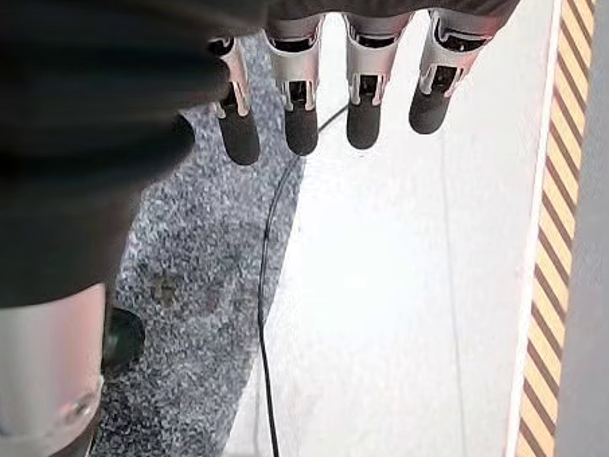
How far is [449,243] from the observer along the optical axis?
65.3 centimetres

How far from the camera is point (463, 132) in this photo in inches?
26.73

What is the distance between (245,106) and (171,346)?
0.403 meters

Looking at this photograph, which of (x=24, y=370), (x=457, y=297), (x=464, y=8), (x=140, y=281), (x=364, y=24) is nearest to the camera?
(x=24, y=370)

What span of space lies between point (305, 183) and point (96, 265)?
0.511 meters

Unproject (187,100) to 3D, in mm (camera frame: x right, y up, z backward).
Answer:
(-17, 19, -65)

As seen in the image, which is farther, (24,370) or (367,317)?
(367,317)

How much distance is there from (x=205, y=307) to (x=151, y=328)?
0.203ft

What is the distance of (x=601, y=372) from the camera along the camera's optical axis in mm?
758

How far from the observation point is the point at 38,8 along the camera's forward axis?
0.149 ft

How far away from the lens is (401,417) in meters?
0.606

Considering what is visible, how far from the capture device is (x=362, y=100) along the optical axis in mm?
174

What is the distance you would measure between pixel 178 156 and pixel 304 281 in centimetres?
49.9

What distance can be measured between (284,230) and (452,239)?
0.276m

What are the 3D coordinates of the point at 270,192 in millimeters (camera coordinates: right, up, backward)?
(-42, 45, -548)

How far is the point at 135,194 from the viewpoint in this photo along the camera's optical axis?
65mm

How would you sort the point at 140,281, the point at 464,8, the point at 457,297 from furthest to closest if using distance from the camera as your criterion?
the point at 457,297
the point at 140,281
the point at 464,8

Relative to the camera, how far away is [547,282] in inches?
28.65

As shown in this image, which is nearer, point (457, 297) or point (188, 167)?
point (188, 167)

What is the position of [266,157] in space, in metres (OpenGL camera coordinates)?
(-0.047, 0.090, -0.549)

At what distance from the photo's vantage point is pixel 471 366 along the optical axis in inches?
25.82

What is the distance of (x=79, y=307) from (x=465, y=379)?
0.689m

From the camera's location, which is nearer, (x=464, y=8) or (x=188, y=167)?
(x=464, y=8)
